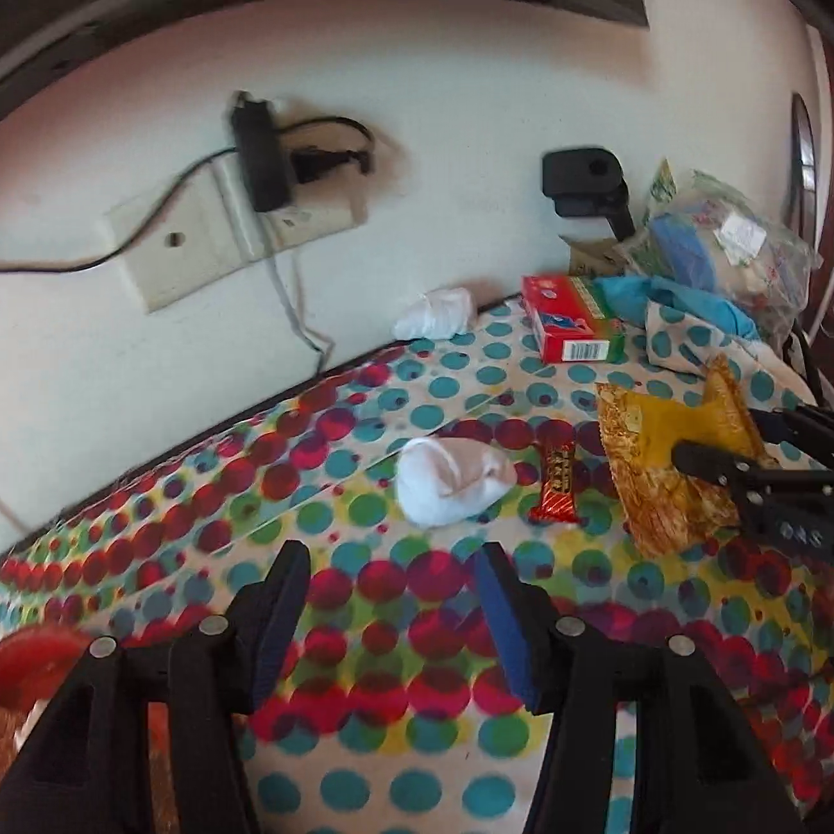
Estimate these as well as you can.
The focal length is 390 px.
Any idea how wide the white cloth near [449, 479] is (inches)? My estimate is 2.7 in.
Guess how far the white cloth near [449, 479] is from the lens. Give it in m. Around 0.200 m.
